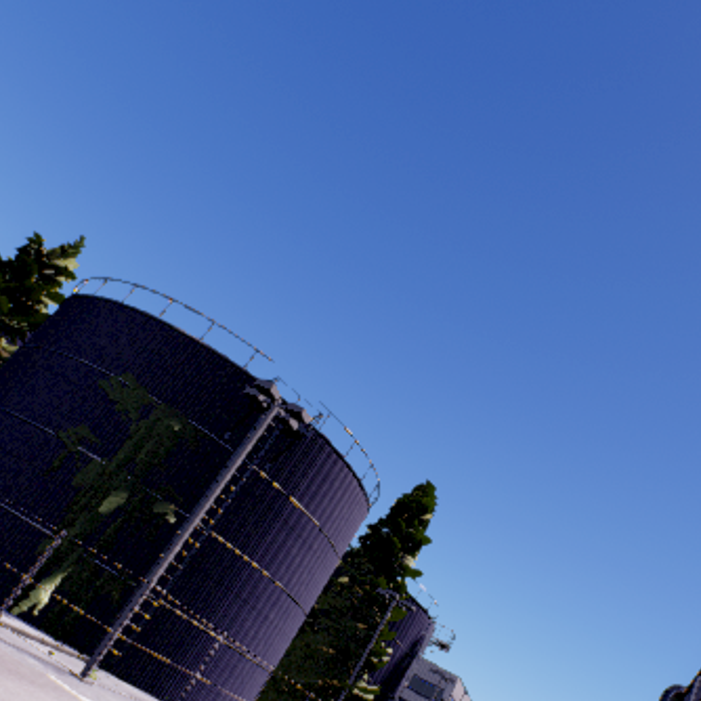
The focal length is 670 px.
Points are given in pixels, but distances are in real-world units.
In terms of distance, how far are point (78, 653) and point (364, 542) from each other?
20155 mm

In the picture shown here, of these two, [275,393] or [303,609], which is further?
[303,609]

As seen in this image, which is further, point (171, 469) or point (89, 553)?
point (171, 469)

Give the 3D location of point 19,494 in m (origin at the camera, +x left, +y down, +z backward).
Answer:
(11.91, 5.46, -24.86)

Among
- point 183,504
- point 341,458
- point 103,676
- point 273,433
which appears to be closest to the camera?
point 103,676

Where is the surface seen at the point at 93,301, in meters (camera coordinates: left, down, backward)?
(10.97, -1.76, -30.69)

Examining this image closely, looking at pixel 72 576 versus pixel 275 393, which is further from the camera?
pixel 72 576

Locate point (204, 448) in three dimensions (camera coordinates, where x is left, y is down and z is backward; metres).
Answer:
(5.66, 4.08, -26.65)

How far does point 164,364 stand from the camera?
91.1 feet

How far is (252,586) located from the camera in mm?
26843

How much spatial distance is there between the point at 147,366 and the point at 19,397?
204 inches

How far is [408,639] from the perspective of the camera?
146 ft

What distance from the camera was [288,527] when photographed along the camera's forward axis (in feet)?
92.1

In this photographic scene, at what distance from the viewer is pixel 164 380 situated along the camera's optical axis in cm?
2742

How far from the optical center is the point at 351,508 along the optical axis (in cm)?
3151

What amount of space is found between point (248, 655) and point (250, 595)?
2.84 metres

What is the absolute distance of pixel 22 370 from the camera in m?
29.1

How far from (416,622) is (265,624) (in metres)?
20.9

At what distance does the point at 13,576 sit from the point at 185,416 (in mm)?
8157

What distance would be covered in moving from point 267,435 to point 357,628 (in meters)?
16.4

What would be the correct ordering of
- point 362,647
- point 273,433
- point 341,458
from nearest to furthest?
point 273,433, point 341,458, point 362,647

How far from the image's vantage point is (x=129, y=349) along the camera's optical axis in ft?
92.5

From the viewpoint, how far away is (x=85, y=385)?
2739 centimetres
